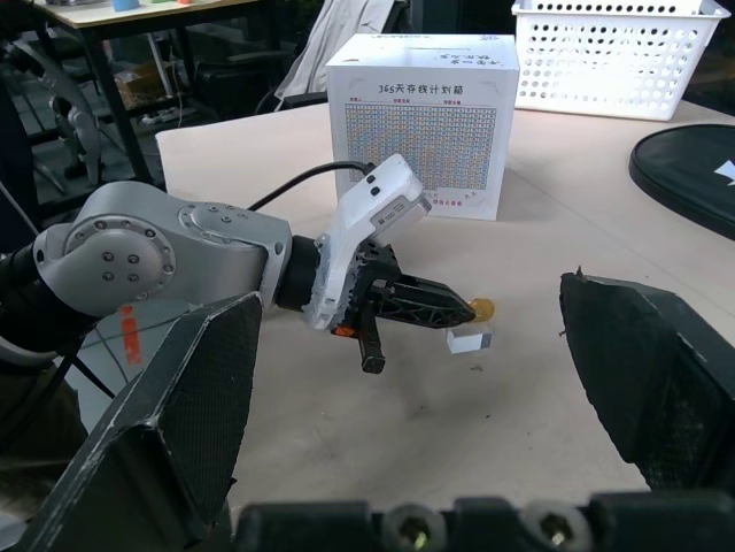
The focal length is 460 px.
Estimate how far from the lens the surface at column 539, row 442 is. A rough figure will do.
about 267 mm
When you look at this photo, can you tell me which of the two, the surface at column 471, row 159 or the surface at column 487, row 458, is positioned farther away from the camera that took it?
the surface at column 471, row 159
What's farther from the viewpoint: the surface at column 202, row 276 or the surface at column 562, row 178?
the surface at column 562, row 178
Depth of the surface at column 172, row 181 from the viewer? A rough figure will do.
about 547 mm
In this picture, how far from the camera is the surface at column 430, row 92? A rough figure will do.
about 388 mm
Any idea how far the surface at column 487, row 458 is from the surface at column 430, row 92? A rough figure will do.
about 293 mm
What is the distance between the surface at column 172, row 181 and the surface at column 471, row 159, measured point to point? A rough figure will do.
about 357 mm
